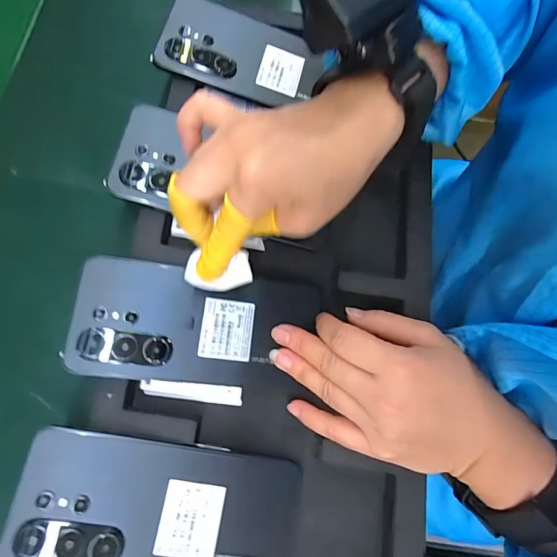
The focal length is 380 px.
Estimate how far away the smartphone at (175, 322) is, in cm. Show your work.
Opposite edges: (76, 291), (313, 326)
Actual size across the line of sight: about 16.5 cm
Apparent size = sqrt((313 - 76)^2 + (326 - 291)^2) = 240 px
Depth = focal length * actual size / apparent size = 380 * 16.5 / 240 = 26.1 cm
